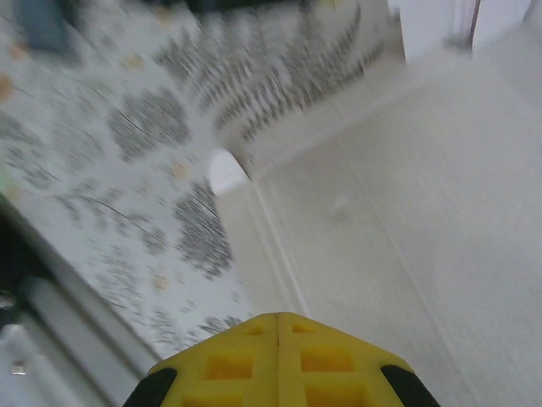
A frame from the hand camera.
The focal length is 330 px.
Operator: Would turning the camera right swing it toward or away from the metal rail located at [51, 314]?
Robot: away from
Operator: If the image were cropped to keep only x < width / 2, would the metal rail located at [51, 314] be cut out?
Robot: no
